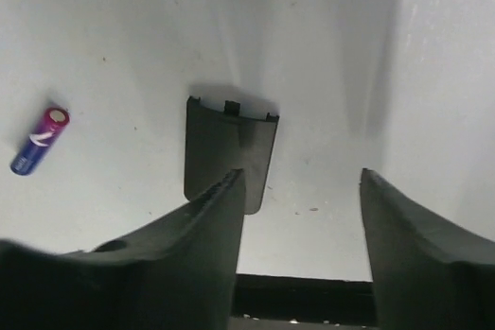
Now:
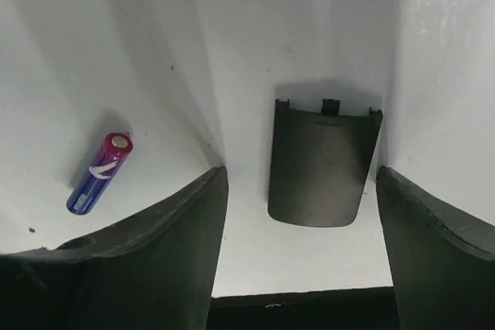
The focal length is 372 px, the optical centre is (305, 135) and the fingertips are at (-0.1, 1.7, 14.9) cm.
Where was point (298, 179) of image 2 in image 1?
[210, 169]
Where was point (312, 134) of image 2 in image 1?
[220, 130]
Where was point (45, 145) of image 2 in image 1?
out of view
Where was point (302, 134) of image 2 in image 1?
[211, 129]
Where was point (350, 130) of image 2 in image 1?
[251, 131]
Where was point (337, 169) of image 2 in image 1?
[243, 164]
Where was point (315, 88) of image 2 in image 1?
[220, 90]
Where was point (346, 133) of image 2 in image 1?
[248, 133]
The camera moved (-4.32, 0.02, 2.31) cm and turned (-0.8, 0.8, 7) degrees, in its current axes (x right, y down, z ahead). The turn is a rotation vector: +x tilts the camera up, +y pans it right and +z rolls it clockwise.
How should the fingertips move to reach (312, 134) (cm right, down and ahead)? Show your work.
In image 1: (220, 130)
Lens distortion: small
With the camera's turn undone = (220, 130) rotated by (0.8, -0.8, -7) degrees = (214, 136)
Disparity in x = 214 - 312 = -98 px
Pixels from centre = 214 - 305 = -91 px
Depth = (focal length * move right - pixels from centre * move ahead) / disparity = (372 * (-4.32) - (-91) * 2.31) / (-98) = (-1607.04 - (-210.21)) / (-98) = -1396.83 / (-98) = 14.3 cm
Right of the camera = (x - centre x) * depth / focal length = (312 - 305) * 14.3 / 372 = 0.3 cm
Down from the camera = (y - centre y) * depth / focal length = (134 - 135) * 14.3 / 372 = 0.0 cm
From the fingertips = (right, down, depth) - fingertips = (0.3, 0.0, 14.3) - (-0.1, 1.7, 14.9) = (0.4, -1.7, -0.6) cm
Between the fingers? maybe
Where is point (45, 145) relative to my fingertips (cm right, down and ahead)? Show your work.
In image 1: out of view, so can't triangulate
Depth by eye ~ 14.4 cm
Right of the camera = (x - centre x) * depth / focal length = (45 - 305) * 14.4 / 372 = -10.1 cm
Down from the camera = (y - centre y) * depth / focal length = (145 - 135) * 14.4 / 372 = 0.4 cm
From the fingertips = (right, down, depth) - fingertips = (-10.1, 0.4, 14.4) - (-0.1, 1.7, 14.9) = (-10.0, -1.3, -0.5) cm
Between the fingers? no
